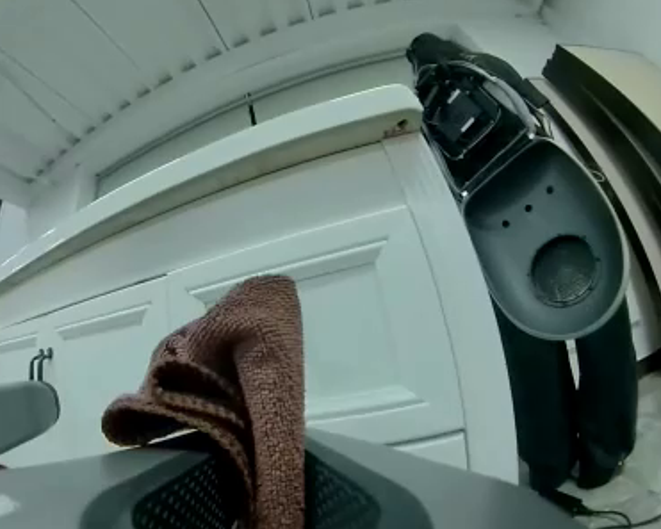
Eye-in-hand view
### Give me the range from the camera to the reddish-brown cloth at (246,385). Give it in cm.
Approximately 7.2 cm.

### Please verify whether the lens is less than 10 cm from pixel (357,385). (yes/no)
no

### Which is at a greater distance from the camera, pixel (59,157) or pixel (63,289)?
It would be pixel (59,157).

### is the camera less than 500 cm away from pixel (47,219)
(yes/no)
yes

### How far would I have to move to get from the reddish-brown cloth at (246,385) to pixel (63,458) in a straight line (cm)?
About 49.9 cm apart.

